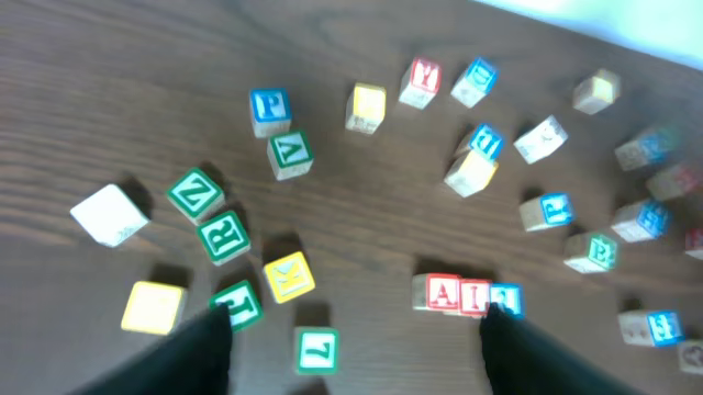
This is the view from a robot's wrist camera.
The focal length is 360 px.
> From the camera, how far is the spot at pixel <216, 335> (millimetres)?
~87 millimetres.
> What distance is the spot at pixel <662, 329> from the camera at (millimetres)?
~348 millimetres.
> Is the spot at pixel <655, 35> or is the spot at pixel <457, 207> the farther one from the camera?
The spot at pixel <655, 35>.
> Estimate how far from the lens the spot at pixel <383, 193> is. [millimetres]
~339 millimetres.
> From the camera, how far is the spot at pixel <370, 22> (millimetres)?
~387 millimetres.
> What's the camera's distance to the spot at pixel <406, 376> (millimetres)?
~300 millimetres.
